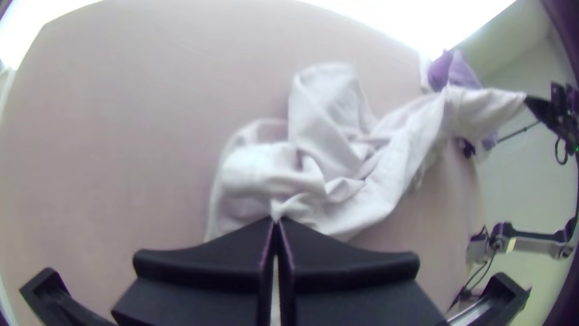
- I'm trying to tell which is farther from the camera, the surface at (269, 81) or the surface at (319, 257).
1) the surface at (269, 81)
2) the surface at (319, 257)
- 1) the surface at (269, 81)
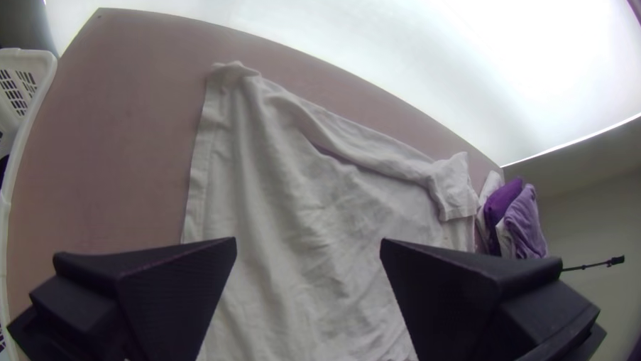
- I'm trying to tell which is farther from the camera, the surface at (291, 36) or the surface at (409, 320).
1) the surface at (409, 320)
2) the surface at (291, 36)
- 2) the surface at (291, 36)
